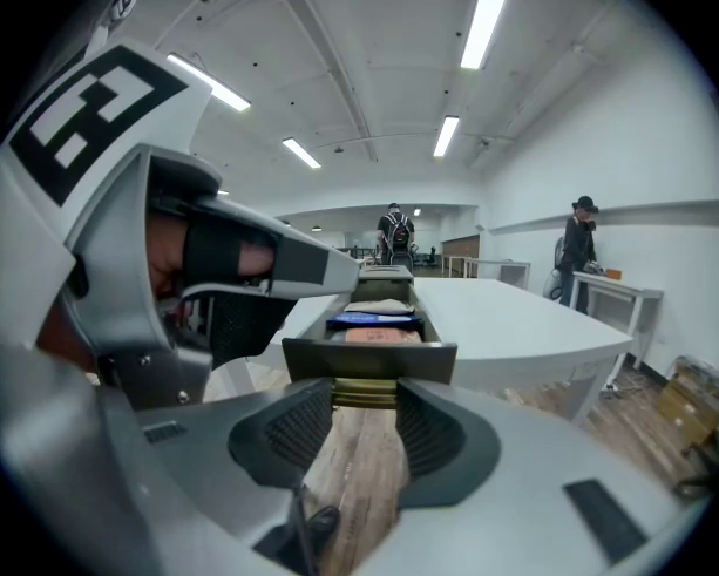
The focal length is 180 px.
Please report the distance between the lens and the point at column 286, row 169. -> Looks like 172.6 in.
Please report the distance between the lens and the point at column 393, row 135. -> Looks like 101.3 in.
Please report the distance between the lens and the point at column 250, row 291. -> Looks like 2.9 in.
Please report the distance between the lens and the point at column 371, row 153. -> Looks like 145.1 in.
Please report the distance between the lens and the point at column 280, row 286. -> Looks like 3.0 in.
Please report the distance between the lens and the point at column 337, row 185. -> Looks like 173.3 in.
